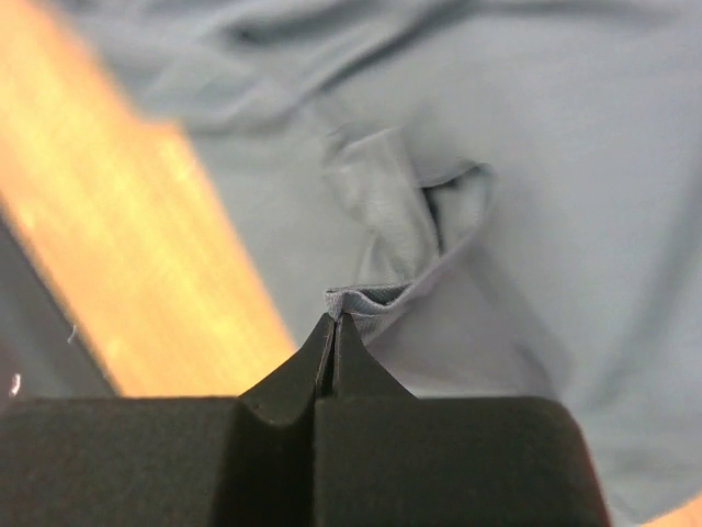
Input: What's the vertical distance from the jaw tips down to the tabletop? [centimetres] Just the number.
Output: 9.7
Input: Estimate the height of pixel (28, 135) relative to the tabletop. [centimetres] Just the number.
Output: 0.0
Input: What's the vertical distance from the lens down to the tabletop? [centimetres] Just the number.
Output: 22.9
